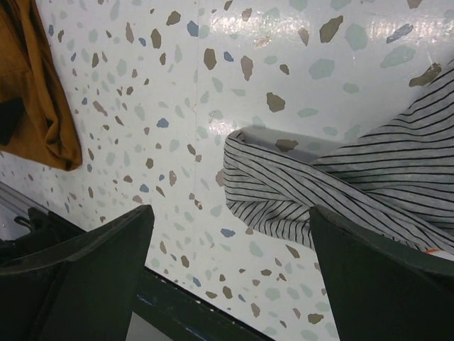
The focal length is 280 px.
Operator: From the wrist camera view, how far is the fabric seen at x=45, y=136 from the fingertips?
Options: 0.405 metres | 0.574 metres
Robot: 0.405 metres
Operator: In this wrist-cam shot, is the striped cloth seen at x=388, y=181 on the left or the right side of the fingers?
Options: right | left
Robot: right
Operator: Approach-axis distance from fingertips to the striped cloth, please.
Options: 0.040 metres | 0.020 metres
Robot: 0.040 metres
